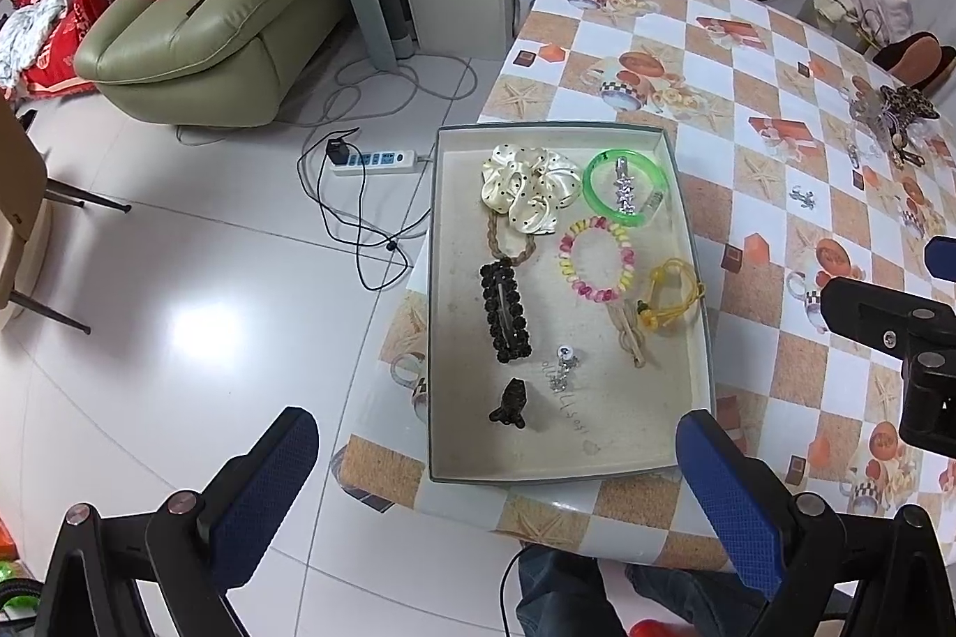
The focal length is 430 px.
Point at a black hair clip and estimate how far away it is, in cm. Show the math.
Location: (499, 287)
Opposite edges: (493, 262), (514, 358)
Span in pixels = √((514 − 493)² + (358 − 262)²) = 98 px
Real span ≈ 7.9 cm
Distance = focal length × real span / span in pixels = 430 × 7.9 / 98 = 34.7 cm
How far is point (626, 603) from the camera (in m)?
0.720
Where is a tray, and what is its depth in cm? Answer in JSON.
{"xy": [613, 423], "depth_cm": 31.3}
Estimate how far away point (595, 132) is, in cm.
37.1
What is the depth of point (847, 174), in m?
0.380
